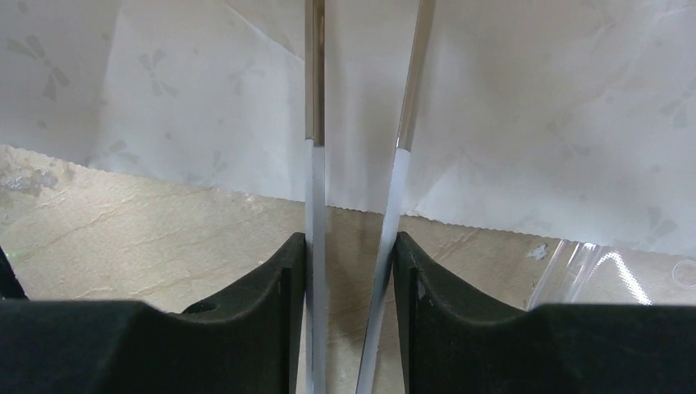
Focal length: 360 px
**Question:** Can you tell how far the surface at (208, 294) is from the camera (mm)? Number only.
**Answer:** 169

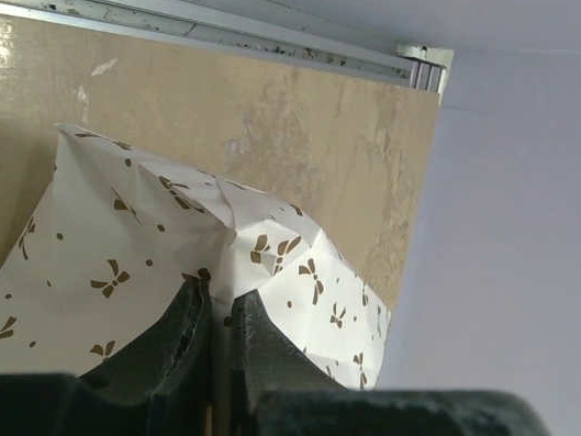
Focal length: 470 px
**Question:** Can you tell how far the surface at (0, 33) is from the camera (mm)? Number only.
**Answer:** 175

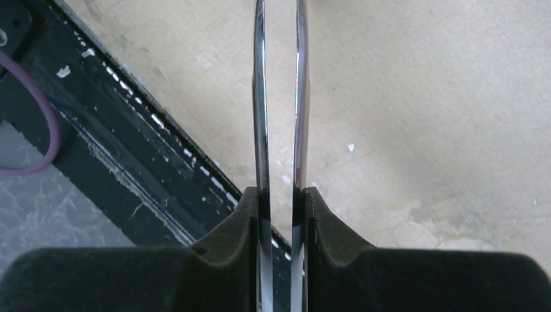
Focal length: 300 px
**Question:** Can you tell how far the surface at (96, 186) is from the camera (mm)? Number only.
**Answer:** 277

